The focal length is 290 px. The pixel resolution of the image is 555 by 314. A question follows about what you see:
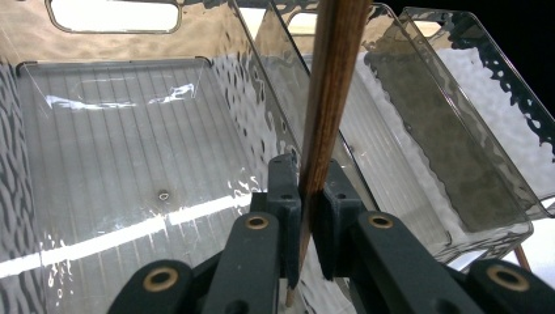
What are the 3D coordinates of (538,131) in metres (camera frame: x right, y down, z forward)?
(0.335, -0.033, 0.361)

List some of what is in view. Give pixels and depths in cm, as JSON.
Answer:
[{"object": "long dark-brown wooden chopstick", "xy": [330, 98], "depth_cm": 6.1}]

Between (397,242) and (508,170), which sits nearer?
(397,242)

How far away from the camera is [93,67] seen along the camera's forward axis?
0.763 ft

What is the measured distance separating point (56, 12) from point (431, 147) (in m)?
0.345

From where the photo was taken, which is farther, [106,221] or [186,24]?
[186,24]

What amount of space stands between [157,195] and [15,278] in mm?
87

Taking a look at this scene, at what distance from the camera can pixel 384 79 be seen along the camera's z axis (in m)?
0.349

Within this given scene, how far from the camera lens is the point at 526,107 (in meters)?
0.366

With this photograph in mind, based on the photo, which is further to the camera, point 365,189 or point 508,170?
point 508,170

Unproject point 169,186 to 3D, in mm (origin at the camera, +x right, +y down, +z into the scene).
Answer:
(-81, 22, 212)

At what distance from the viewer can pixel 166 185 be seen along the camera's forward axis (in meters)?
0.212

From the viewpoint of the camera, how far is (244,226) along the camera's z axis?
0.070 m

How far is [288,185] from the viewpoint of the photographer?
0.089 meters

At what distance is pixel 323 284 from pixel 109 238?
5.64 inches

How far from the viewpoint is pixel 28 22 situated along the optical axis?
19.0 centimetres

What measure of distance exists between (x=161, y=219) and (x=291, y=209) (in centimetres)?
15.2

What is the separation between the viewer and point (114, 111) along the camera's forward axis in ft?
0.731
